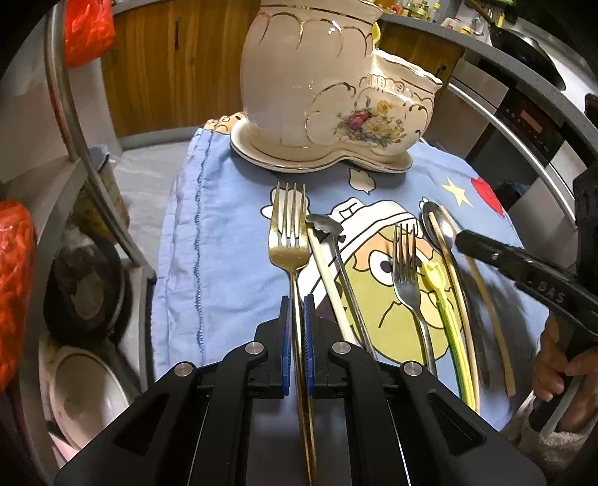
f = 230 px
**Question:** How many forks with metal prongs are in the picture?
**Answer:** Two.

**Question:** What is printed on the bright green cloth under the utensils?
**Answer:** The cloth is blue, with a cartoon character on it.

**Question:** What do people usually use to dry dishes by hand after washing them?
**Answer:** A dish towel.

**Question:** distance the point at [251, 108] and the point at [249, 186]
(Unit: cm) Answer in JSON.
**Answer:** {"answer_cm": 6.1}

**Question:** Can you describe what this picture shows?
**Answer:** A black gripper holds a gold fork over a blue cartoon-print cloth with other utensils and a floral ceramic container on it, in a kitchen.

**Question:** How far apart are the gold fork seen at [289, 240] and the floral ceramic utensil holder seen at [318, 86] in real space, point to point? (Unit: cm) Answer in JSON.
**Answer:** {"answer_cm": 9.9}

